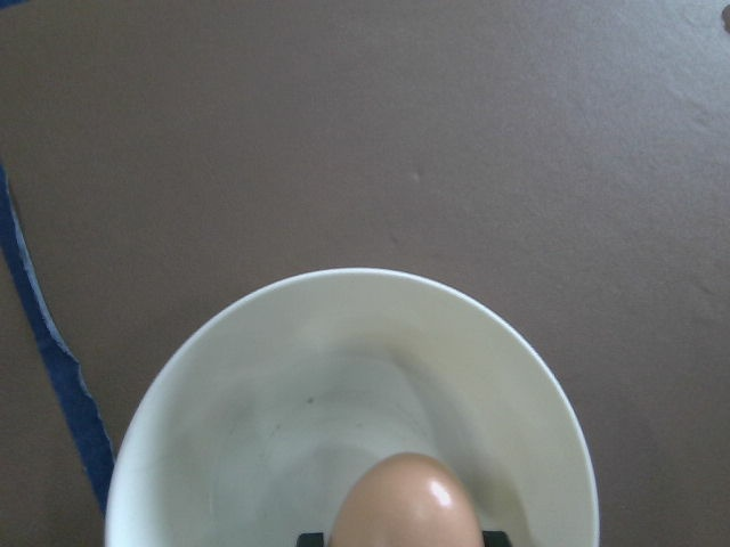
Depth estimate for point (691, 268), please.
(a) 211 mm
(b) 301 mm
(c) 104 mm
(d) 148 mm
a

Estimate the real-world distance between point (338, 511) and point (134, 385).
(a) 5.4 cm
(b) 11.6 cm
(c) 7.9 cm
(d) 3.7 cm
c

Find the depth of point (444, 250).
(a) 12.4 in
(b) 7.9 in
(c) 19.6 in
b

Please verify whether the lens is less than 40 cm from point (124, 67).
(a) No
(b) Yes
b

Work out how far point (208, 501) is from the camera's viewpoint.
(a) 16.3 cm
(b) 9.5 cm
a

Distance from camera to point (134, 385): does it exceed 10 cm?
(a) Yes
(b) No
a

